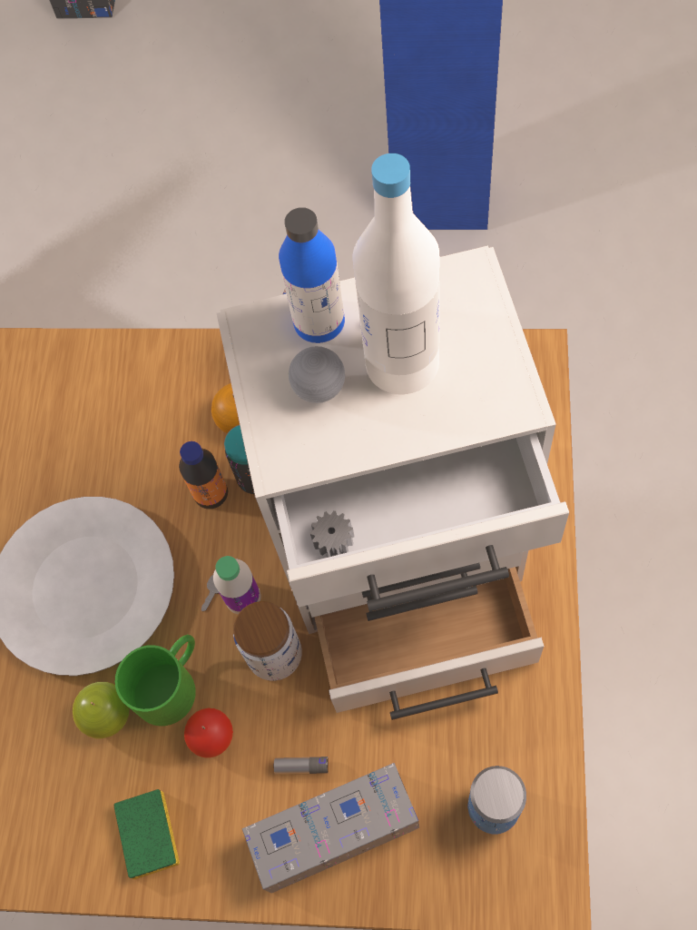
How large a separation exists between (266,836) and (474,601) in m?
0.42

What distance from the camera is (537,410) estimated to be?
1093 mm

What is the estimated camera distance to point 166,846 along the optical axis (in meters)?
1.39

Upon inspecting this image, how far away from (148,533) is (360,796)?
0.49 meters

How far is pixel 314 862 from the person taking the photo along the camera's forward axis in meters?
1.32

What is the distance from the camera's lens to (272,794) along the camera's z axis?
1430 mm

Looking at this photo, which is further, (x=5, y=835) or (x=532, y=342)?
(x=532, y=342)

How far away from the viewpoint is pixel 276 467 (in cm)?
108.8

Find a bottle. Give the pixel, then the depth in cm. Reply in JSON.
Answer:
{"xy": [202, 476], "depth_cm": 151.1}

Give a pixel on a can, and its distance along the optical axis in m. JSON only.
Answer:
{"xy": [496, 799], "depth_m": 1.290}

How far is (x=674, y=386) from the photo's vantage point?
8.170ft

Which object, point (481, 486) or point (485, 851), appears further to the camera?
point (485, 851)

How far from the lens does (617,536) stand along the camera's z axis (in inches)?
92.60

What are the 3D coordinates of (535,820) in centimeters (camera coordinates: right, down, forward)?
(23.8, 45.1, 139.3)

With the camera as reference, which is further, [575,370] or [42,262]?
[42,262]

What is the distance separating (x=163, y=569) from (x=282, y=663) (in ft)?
0.79

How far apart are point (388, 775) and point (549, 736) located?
9.03 inches

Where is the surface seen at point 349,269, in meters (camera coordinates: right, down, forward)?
(0.003, -0.479, 2.689)

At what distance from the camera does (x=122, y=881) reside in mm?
1399
